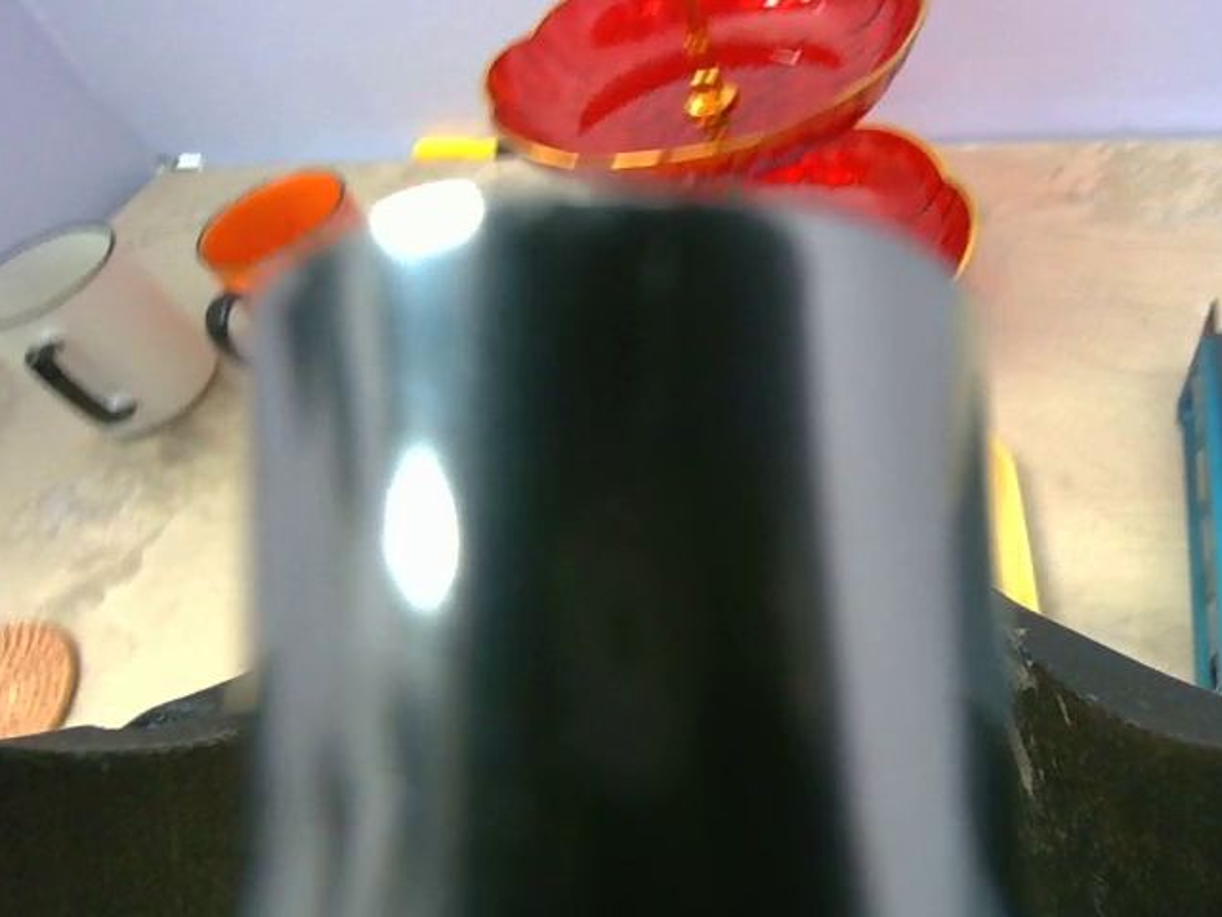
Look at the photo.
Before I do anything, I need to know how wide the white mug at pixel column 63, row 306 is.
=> 8.6 cm
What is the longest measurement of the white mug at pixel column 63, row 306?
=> 12.8 cm
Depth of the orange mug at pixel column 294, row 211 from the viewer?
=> 48.8 cm
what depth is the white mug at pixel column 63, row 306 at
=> 43.0 cm
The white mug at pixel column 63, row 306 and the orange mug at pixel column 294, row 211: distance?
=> 12.9 cm
